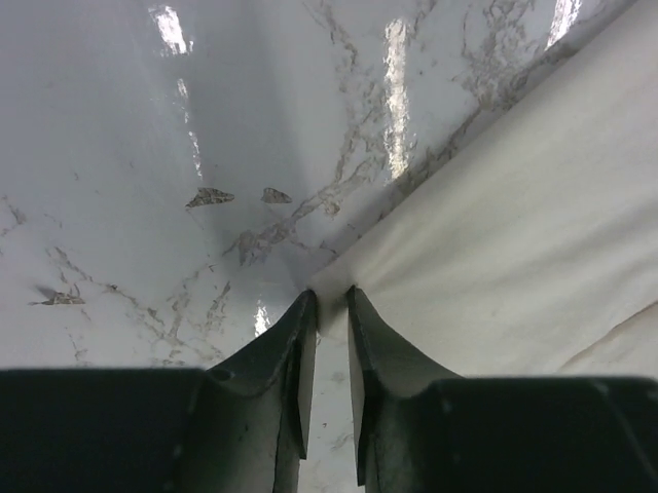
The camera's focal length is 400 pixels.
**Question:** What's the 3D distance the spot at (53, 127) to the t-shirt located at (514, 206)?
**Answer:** about 14 centimetres

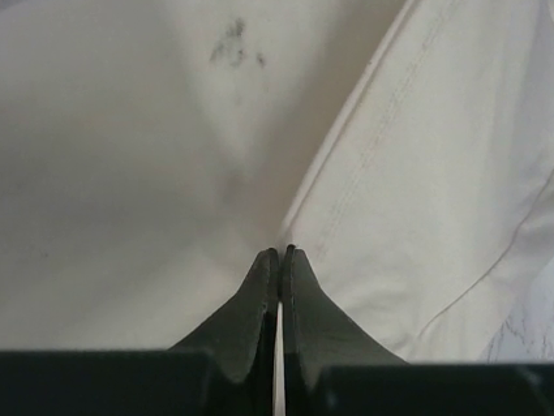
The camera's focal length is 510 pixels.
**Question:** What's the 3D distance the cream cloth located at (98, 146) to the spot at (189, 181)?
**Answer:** about 3 centimetres

